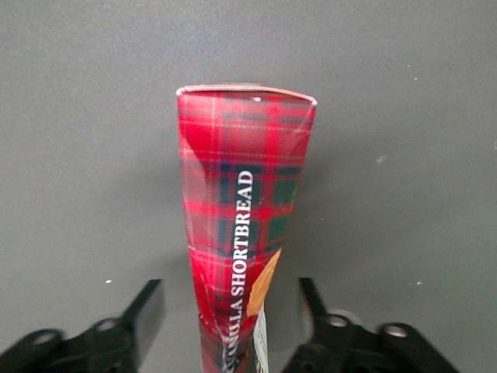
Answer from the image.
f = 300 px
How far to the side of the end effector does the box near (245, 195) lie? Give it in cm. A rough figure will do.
Right 1 centimetre.
